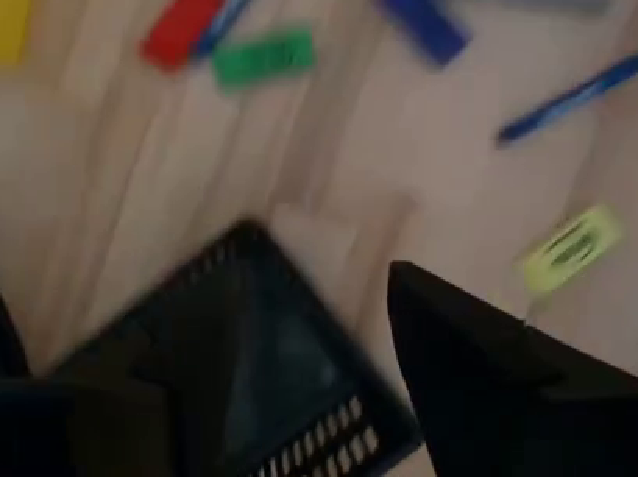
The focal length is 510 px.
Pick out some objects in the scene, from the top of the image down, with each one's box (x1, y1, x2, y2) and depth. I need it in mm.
- green block: [212, 28, 315, 90], 240 mm
- yellow block: [519, 206, 622, 296], 244 mm

